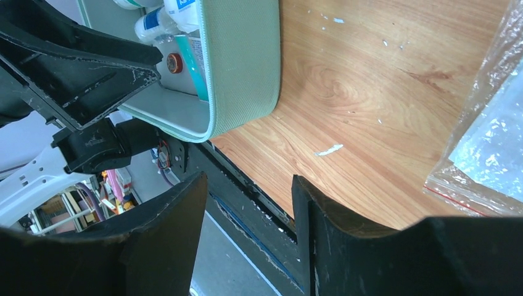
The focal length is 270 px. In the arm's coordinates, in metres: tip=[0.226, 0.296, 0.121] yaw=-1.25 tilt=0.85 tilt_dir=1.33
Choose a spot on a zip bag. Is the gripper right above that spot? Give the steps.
Zip bag: pixel (493, 148)
Spot straight below the gripper: (344, 125)
Gap right in the picture ~ 0.094 m
Gap up in the picture ~ 0.013 m, ignoring height (the point only appears below the landing spot because of the viewpoint)
Picture right, in the arm's axes = (cos(yaw), sin(yaw)) = (cos(-1.25), sin(-1.25)) = (0.315, -0.949)
Picture up, in the arm's axes = (-sin(yaw), cos(yaw)) = (0.949, 0.315)
Move = gap right * picture right + gap up * picture up = 0.094 * (0.315, -0.949) + 0.013 * (0.949, 0.315) = (0.042, -0.085) m
Target = tip + move = (0.226, 0.296) + (0.042, -0.085) = (0.268, 0.211) m
Length of the move = sqrt(0.042**2 + (-0.085)**2) = 0.095 m
Lined up (within 0.02 m)? 0.095 >= 0.02, so no
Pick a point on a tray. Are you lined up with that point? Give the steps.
Tray: pixel (247, 61)
Spot straight below the gripper: (344, 125)
Gap right in the picture ~ -0.065 m
Gap up in the picture ~ 0.050 m
Picture right, in the arm's axes = (cos(yaw), sin(yaw)) = (cos(-1.25), sin(-1.25)) = (0.315, -0.949)
Picture up, in the arm's axes = (-sin(yaw), cos(yaw)) = (0.949, 0.315)
Move = gap right * picture right + gap up * picture up = -0.065 * (0.315, -0.949) + 0.050 * (0.949, 0.315) = (0.027, 0.077) m
Target = tip + move = (0.226, 0.296) + (0.027, 0.077) = (0.253, 0.373) m
Length of the move = sqrt(0.027**2 + 0.077**2) = 0.082 m
Lined up (within 0.02 m)? 0.082 >= 0.02, so no
